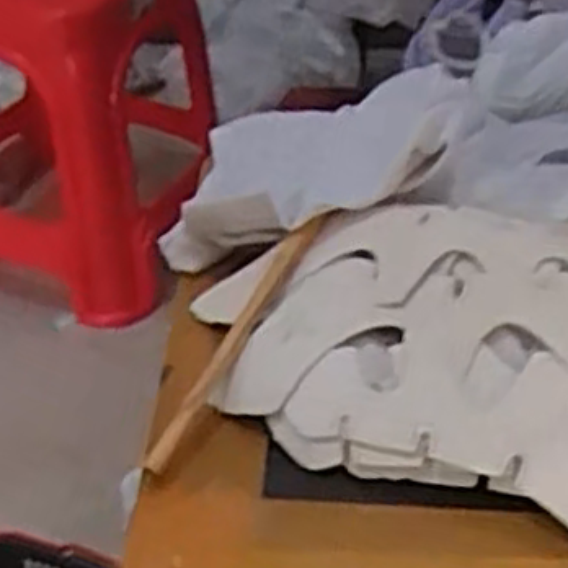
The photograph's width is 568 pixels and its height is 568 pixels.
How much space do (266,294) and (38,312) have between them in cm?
122.8

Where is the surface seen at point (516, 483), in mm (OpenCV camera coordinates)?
(94, 81, 436)

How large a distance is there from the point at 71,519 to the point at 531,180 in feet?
3.666

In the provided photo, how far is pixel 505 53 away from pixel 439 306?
0.842 feet

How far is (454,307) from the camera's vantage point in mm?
479

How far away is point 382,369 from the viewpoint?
469mm

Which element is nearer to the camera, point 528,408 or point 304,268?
point 528,408

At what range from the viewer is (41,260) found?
61.63 inches

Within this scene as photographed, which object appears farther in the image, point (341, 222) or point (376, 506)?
point (341, 222)

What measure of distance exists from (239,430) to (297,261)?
0.093 meters

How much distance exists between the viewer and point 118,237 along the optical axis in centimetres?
154.9

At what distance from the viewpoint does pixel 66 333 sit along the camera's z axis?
1.651 meters

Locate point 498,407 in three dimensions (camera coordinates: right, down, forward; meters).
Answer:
(0.088, 0.051, 0.445)

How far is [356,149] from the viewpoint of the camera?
0.588 meters

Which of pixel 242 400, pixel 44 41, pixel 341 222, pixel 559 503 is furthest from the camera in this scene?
pixel 44 41

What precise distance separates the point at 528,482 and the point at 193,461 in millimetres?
139

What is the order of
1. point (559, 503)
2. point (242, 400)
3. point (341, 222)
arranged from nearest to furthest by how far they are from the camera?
point (559, 503)
point (242, 400)
point (341, 222)

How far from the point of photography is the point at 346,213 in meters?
0.533

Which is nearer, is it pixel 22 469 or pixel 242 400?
pixel 242 400

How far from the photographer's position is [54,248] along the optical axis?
1559mm

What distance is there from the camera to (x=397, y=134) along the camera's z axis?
22.53 inches

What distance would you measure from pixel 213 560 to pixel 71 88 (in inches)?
44.21

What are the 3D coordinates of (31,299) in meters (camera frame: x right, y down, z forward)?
(-0.393, 0.025, 1.697)
